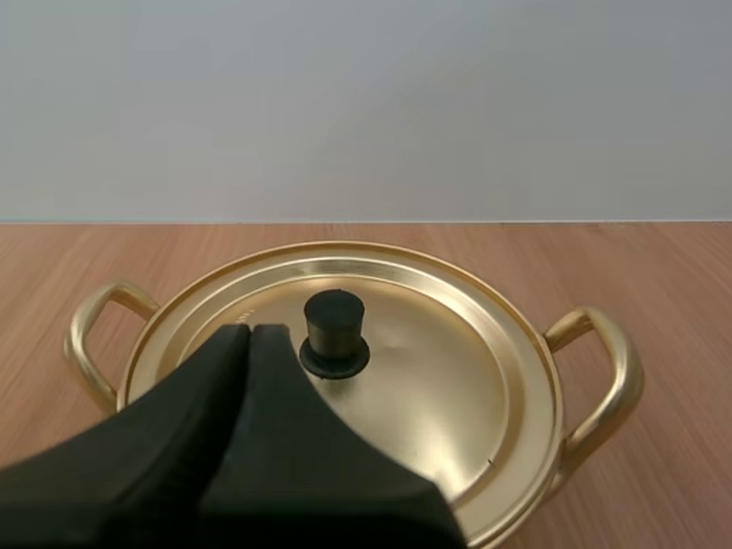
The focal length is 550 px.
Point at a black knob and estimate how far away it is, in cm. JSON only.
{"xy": [334, 351], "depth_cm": 20.2}
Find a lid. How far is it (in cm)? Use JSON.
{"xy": [456, 396], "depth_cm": 19.6}
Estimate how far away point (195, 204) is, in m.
0.438
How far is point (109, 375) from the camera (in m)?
0.300
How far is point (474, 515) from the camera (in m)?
0.156
